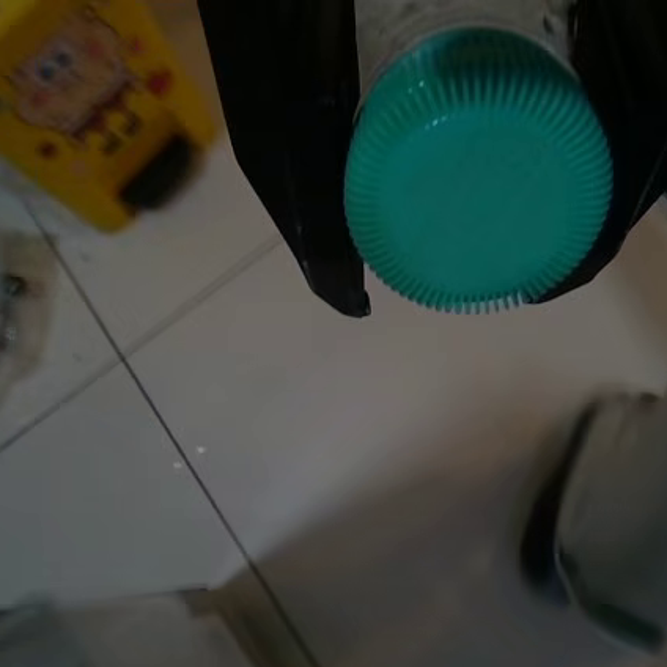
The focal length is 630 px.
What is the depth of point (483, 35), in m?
0.065
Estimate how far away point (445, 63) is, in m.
0.063
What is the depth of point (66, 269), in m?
0.664
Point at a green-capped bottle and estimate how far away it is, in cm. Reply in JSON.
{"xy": [480, 165], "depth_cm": 6.5}
